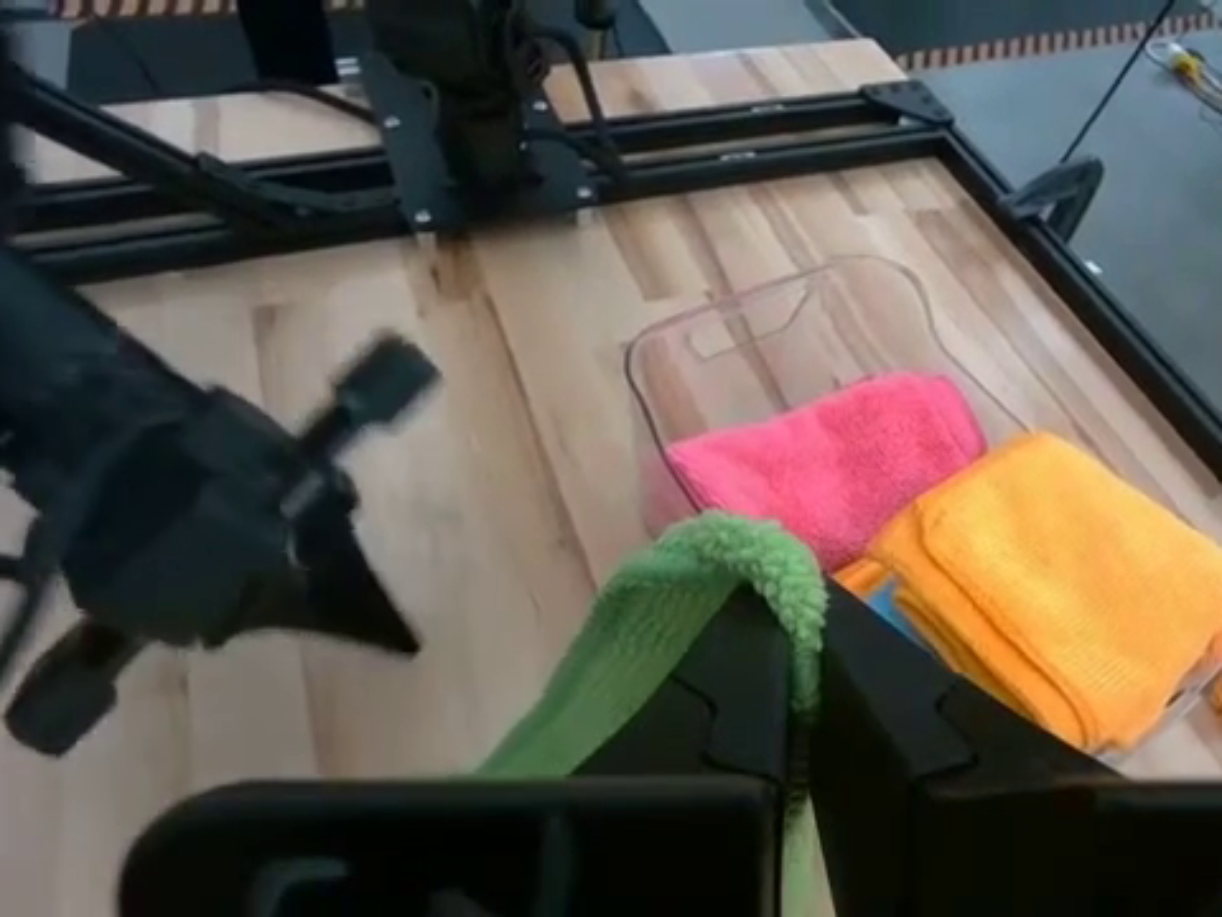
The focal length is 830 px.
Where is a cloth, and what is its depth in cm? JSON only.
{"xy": [1070, 597], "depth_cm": 29.0}
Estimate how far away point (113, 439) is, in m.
0.258
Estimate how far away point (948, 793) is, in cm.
5.7
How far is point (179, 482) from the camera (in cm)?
24.1
